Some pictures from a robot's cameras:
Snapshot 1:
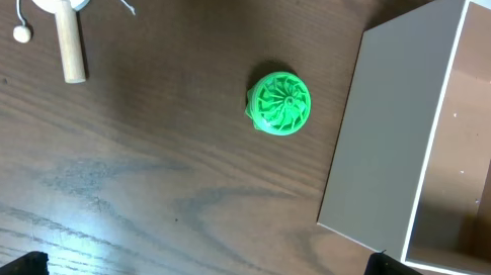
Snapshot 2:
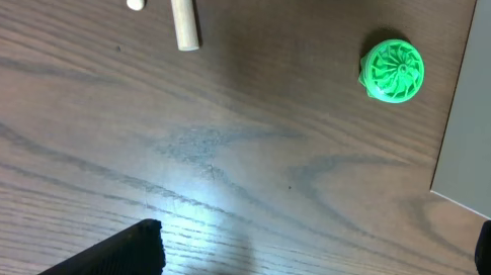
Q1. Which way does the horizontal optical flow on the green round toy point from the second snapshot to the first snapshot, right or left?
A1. left

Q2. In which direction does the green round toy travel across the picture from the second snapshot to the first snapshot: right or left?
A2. left

